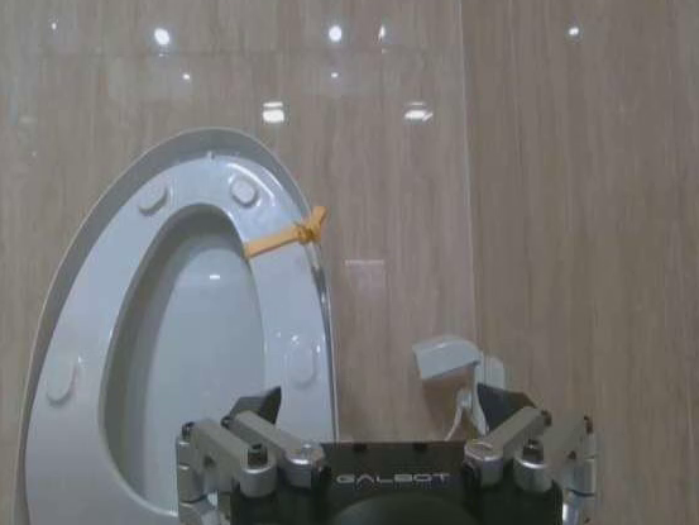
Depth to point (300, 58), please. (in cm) approximately 90.7cm
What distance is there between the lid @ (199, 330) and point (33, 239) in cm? approximately 52.1cm
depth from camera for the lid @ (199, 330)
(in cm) approximately 60.2cm
